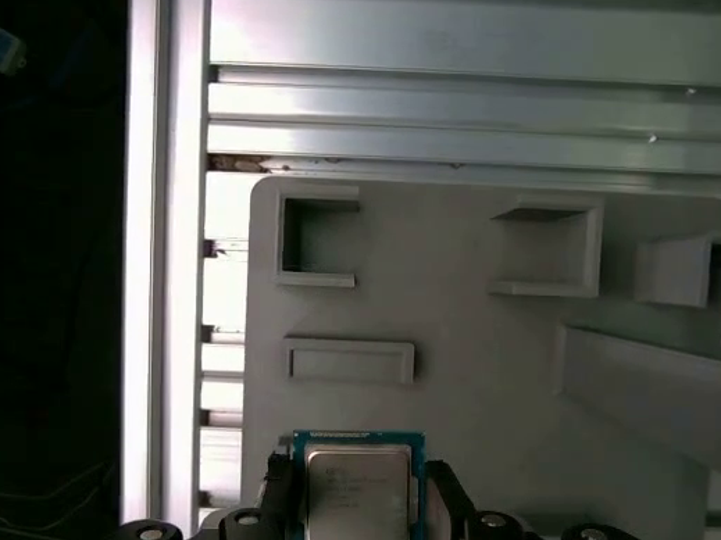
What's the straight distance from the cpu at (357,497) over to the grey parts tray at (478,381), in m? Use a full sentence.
The vector from the cpu at (357,497) to the grey parts tray at (478,381) has a length of 0.115m.

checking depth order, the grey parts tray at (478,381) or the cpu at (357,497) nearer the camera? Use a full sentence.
Comparing the grey parts tray at (478,381) and the cpu at (357,497), the smaller distance from the camera belongs to the cpu.

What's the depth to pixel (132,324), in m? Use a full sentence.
By my estimate, pixel (132,324) is 0.251m from the camera.

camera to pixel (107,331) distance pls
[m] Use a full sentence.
From the viewpoint of this photo, pixel (107,331) is 1.081m away.

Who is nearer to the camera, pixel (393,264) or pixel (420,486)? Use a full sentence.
Of pixel (393,264) and pixel (420,486), the lower depth value goes to pixel (420,486).

